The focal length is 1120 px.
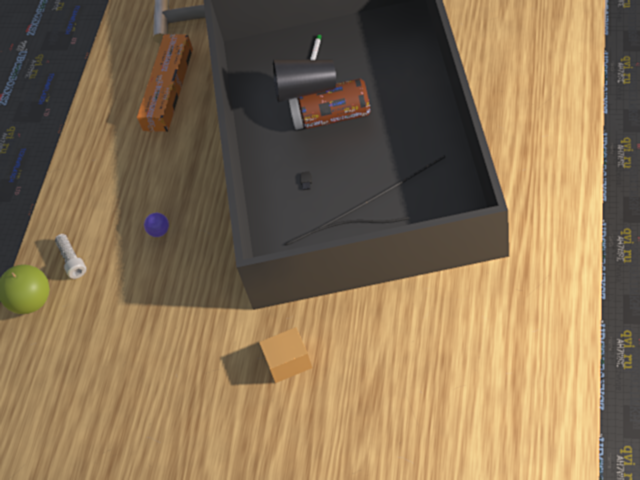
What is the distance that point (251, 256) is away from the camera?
68.80 inches

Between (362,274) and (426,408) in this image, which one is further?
(362,274)

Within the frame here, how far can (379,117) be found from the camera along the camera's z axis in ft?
6.215

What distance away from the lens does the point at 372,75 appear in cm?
195.2

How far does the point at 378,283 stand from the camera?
1.705 m

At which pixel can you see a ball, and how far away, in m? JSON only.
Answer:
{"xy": [156, 224], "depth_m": 1.793}

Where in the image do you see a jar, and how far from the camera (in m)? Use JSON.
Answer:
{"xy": [331, 105], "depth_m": 1.853}

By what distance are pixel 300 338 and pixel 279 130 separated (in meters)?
0.442

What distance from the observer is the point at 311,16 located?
6.689ft

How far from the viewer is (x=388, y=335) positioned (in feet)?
5.422

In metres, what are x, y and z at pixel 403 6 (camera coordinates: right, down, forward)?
(0.152, -0.426, 2.038)

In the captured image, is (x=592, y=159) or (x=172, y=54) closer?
(x=592, y=159)

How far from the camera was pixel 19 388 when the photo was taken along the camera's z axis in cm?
169.8

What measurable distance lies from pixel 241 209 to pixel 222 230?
0.266ft

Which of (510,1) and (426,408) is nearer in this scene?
(426,408)

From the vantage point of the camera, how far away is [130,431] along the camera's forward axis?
1.626 meters

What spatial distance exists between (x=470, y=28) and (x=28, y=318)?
0.910 metres

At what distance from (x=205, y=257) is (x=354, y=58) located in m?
0.470

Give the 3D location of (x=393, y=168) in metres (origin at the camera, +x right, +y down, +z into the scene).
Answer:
(0.120, -0.117, 1.827)
